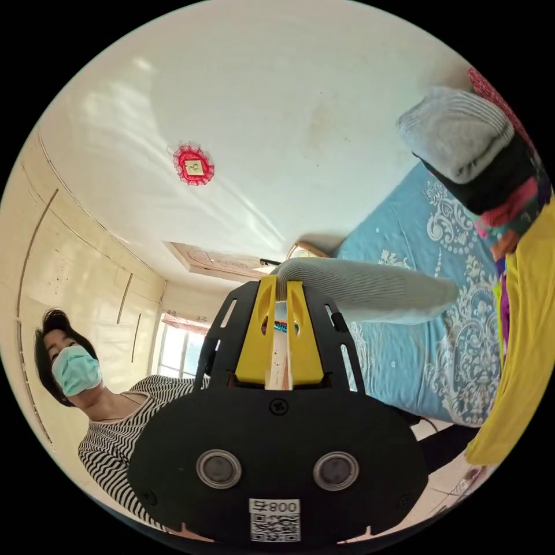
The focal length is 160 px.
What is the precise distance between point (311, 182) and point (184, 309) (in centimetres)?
507.6

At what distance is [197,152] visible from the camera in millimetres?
812

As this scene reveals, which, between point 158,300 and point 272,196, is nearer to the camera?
point 272,196

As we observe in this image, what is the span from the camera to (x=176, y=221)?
166.7cm

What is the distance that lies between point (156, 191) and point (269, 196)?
1137 millimetres

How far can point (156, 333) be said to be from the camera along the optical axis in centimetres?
417.6

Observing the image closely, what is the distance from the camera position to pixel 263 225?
1643 mm

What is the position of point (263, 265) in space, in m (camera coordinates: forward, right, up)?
(2.716, -0.290, 0.281)

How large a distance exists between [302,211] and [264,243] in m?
0.747

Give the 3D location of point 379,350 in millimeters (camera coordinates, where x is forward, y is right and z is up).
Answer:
(877, 645, -440)

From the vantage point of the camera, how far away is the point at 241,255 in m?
2.607

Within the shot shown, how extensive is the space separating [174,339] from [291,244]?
4976mm

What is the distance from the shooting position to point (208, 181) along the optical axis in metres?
1.089

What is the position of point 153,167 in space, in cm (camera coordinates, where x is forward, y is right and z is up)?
(87.5, -104.2, 93.7)

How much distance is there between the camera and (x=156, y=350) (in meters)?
4.102

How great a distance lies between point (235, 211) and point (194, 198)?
0.428m

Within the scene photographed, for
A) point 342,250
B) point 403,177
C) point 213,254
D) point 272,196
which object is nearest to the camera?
point 403,177

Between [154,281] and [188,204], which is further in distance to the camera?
[154,281]

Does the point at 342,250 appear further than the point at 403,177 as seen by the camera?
Yes

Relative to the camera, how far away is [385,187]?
0.918 meters

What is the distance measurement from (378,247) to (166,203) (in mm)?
2046

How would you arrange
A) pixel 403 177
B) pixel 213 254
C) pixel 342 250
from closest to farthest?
pixel 403 177 → pixel 342 250 → pixel 213 254

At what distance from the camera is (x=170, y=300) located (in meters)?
4.541
